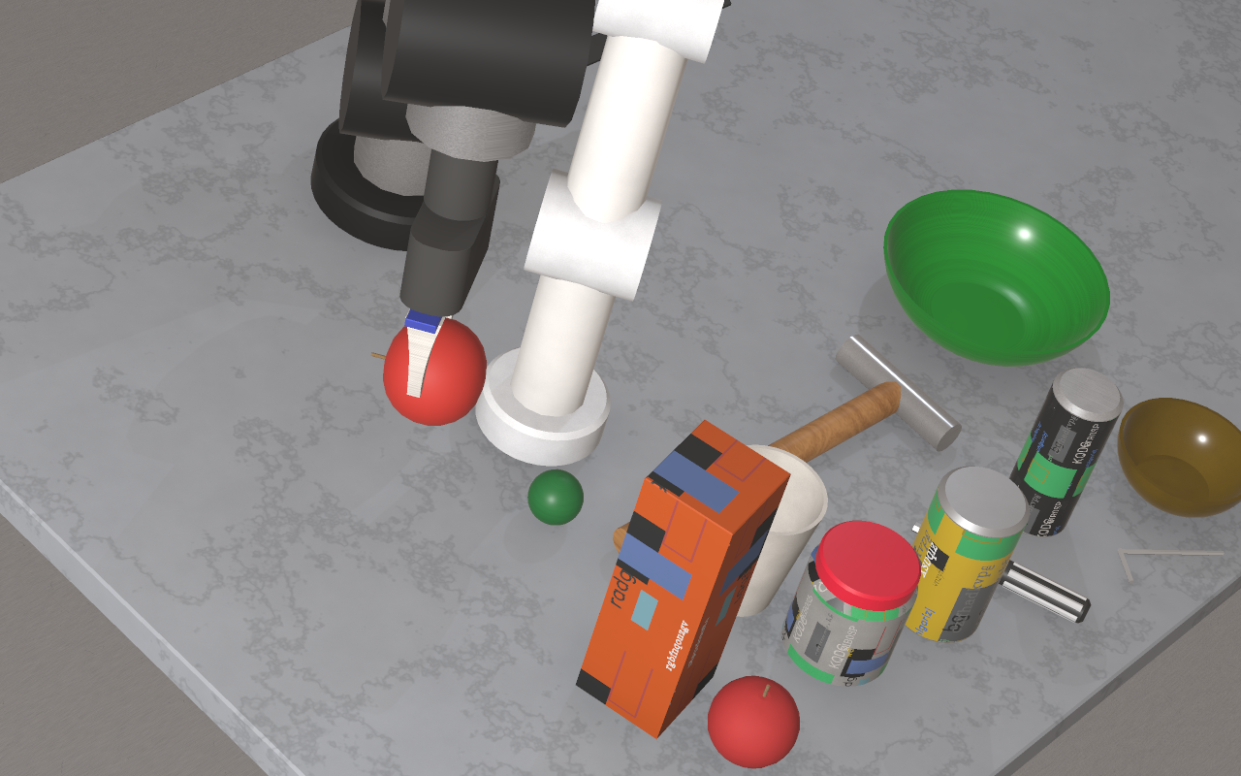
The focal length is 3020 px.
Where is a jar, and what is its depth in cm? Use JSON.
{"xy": [851, 603], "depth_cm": 203.6}
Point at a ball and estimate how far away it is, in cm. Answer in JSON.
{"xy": [556, 497], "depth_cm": 211.5}
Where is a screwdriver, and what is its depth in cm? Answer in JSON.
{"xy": [1041, 590], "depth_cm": 218.0}
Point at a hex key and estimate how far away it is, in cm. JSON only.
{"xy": [1161, 552], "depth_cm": 225.7}
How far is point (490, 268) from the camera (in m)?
2.317
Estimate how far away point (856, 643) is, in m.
2.057
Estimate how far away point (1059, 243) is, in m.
2.421
